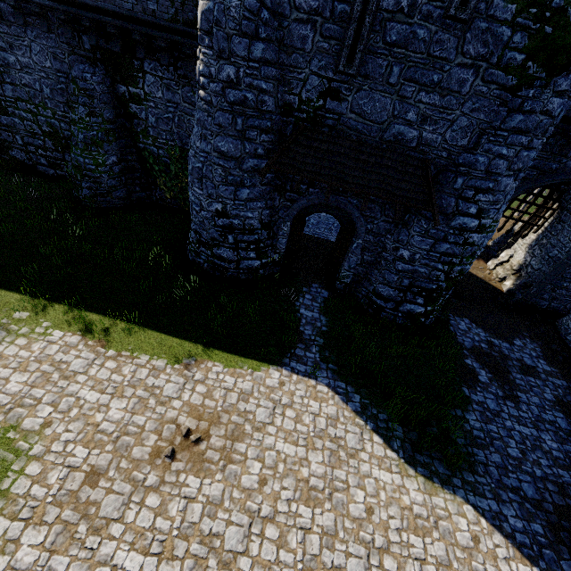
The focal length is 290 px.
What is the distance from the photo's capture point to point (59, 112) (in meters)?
13.7

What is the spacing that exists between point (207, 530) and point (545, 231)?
20.8 meters

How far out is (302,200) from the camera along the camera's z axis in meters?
11.1

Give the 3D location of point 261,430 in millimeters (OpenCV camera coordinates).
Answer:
(-664, 4074, 8023)

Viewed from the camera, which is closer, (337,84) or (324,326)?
(337,84)

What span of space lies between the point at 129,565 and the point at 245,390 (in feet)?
14.2

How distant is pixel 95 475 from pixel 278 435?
4.41 meters

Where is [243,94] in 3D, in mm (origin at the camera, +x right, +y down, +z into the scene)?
(-1286, -5808, 8664)

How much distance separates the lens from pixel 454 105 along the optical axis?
27.9 ft

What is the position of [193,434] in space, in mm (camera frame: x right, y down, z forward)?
(-2437, 3944, 7535)

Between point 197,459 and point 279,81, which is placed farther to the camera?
point 279,81

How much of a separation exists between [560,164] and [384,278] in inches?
335

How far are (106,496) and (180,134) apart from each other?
13759 millimetres

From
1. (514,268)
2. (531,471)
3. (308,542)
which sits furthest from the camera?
(514,268)

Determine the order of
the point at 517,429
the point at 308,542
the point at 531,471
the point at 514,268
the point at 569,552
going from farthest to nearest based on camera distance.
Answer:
the point at 514,268 → the point at 517,429 → the point at 531,471 → the point at 569,552 → the point at 308,542

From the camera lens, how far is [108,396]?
309 inches

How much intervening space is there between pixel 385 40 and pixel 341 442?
37.3 feet

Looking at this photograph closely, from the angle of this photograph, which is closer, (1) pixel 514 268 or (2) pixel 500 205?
(2) pixel 500 205

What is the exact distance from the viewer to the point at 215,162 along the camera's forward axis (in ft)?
32.2

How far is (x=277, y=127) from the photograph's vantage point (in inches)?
378

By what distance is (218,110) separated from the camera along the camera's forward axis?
29.5ft

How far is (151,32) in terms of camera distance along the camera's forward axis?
1075 cm

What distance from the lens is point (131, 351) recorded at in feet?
29.3
